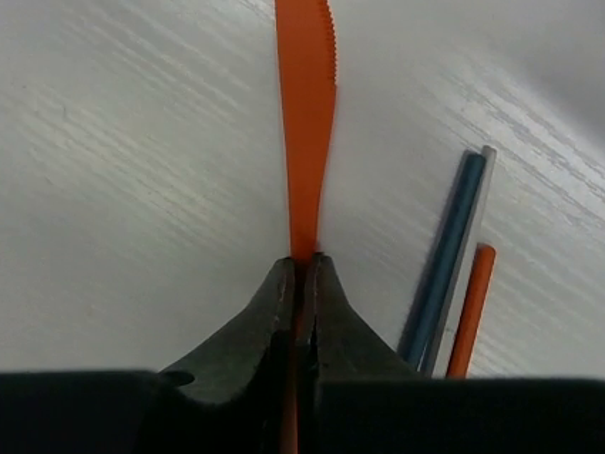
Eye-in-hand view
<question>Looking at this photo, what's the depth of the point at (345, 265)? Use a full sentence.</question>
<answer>The point at (345, 265) is at a depth of 15.2 cm.</answer>
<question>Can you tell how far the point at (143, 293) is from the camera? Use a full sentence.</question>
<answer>Measured from the camera, the point at (143, 293) is 15.7 cm away.</answer>
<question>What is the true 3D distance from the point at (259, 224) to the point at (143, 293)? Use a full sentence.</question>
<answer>The point at (259, 224) and the point at (143, 293) sit about 3.8 cm from each other.</answer>
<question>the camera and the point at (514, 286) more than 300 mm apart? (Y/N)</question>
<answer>N.</answer>
